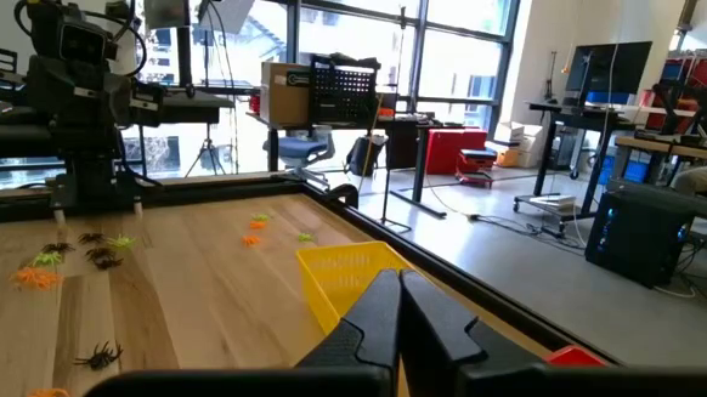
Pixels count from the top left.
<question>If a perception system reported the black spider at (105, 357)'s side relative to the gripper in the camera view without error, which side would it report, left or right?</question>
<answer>left</answer>
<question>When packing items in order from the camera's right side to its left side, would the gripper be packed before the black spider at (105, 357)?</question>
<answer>yes</answer>
